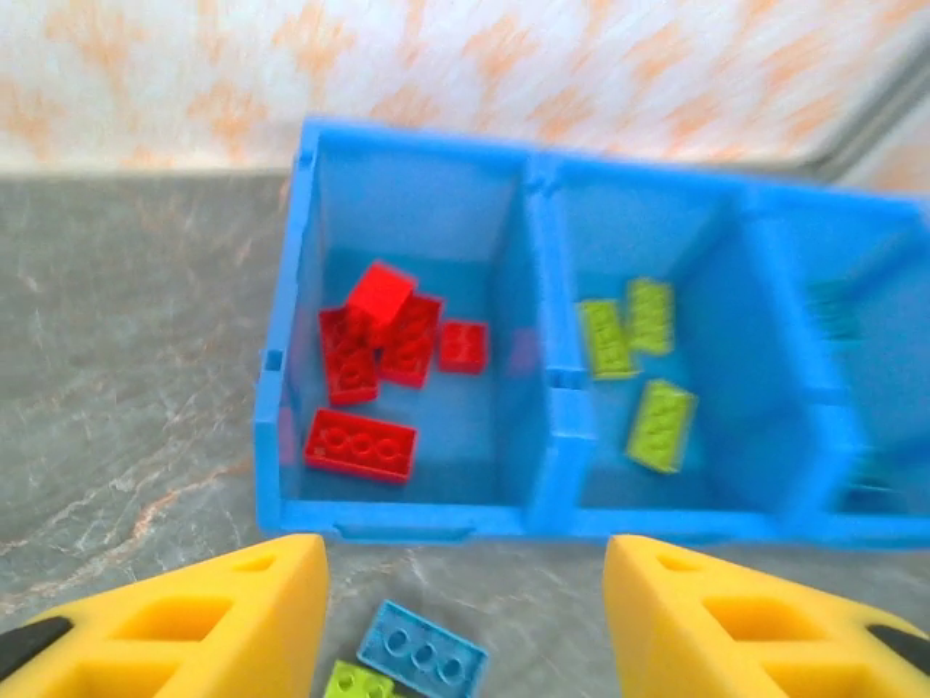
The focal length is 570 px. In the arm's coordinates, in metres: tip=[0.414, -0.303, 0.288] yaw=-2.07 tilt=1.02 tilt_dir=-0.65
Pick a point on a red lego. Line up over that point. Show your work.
Red lego: pixel (350, 444)
Spot straight below the gripper: (362, 654)
Offset right in the picture ~ -0.017 m
Offset up in the picture ~ 0.113 m
Picture right, in the arm's axes = (cos(yaw), sin(yaw)) = (cos(-2.07), sin(-2.07)) = (-0.479, -0.878)
Picture up, in the arm's axes = (-sin(yaw), cos(yaw)) = (0.878, -0.479)
Move = offset right * picture right + offset up * picture up = -0.017 * (-0.479, -0.878) + 0.113 * (0.878, -0.479) = (0.107, -0.039) m
Target = tip + move = (0.414, -0.303) + (0.107, -0.039) = (0.521, -0.342) m
Distance to move = sqrt(0.107**2 + (-0.039)**2) = 0.114 m
Lined up before moving (within 0.02 m)? 0.114 >= 0.02, so no
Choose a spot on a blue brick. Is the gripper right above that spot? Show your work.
Blue brick: pixel (409, 647)
Spot straight below the gripper: (362, 654)
Offset right in the picture ~ 0.025 m
Offset up in the picture ~ 0.003 m
Picture right, in the arm's axes = (cos(yaw), sin(yaw)) = (cos(-2.07), sin(-2.07)) = (-0.479, -0.878)
Picture up, in the arm's axes = (-sin(yaw), cos(yaw)) = (0.878, -0.479)
Move = offset right * picture right + offset up * picture up = 0.025 * (-0.479, -0.878) + 0.003 * (0.878, -0.479) = (-0.009, -0.023) m
Target = tip + move = (0.414, -0.303) + (-0.009, -0.023) = (0.405, -0.326) m
Distance to move = sqrt((-0.009)**2 + (-0.023)**2) = 0.025 m
Lined up (within 0.02 m)? 0.025 >= 0.02, so no
